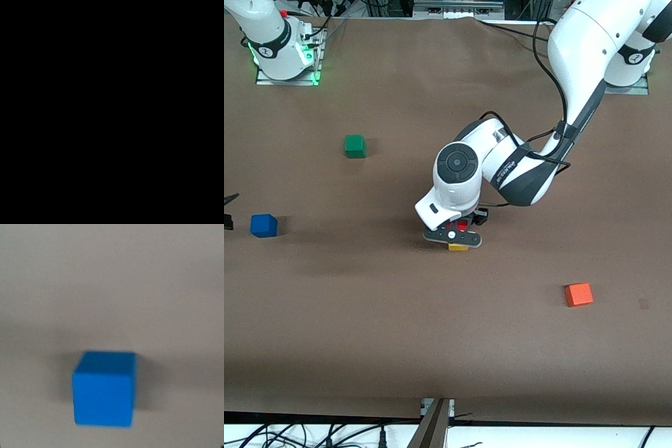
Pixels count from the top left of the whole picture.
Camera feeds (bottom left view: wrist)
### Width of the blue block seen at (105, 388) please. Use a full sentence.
The real width of the blue block seen at (105, 388) is roughly 2.0in.

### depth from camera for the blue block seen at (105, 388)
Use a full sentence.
The distance from the camera to the blue block seen at (105, 388) is 11.9in.

